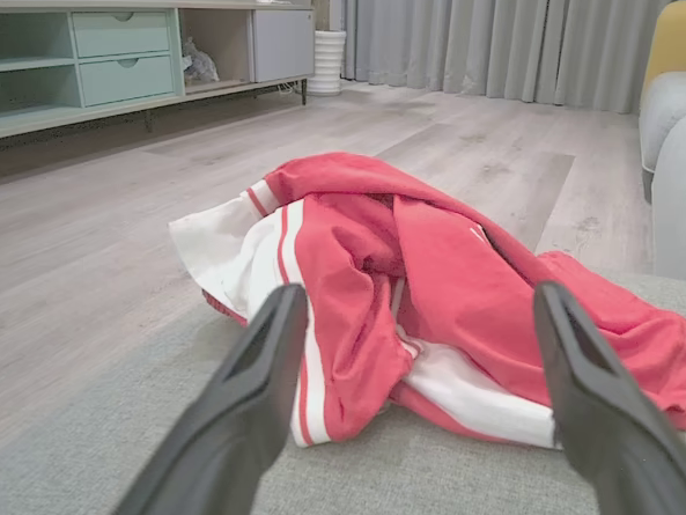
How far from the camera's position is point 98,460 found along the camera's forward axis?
0.896ft

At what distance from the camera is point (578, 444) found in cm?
7.9

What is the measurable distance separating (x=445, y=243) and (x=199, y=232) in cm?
14.8

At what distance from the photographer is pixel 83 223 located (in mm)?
1490

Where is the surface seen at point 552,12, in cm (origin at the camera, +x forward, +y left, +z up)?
(322.7, -124.7, 146.9)

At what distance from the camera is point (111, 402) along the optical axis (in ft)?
1.030

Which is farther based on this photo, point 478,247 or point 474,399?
point 478,247

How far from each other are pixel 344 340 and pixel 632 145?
2577 millimetres

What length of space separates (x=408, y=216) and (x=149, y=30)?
79.57 inches

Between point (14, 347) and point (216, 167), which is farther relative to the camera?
point (216, 167)

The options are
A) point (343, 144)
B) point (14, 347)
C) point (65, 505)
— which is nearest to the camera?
point (65, 505)

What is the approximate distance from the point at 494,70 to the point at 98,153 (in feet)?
8.004

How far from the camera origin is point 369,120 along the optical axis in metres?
2.696

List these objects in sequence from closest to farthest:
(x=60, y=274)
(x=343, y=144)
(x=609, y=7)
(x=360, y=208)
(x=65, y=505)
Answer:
(x=65, y=505) < (x=360, y=208) < (x=60, y=274) < (x=343, y=144) < (x=609, y=7)

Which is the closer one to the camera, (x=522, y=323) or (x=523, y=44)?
(x=522, y=323)

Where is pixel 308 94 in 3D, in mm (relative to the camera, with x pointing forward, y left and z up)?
(3276, 188, 932)

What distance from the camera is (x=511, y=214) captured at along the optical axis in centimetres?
158.2

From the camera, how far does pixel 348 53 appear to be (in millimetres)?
3885

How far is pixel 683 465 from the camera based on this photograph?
0.063 metres

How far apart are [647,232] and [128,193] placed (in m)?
1.465

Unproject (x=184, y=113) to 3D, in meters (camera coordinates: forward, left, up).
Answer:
(2.715, 0.719, 0.663)

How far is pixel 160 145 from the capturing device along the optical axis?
86.57 inches

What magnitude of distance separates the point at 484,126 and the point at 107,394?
261.5 centimetres
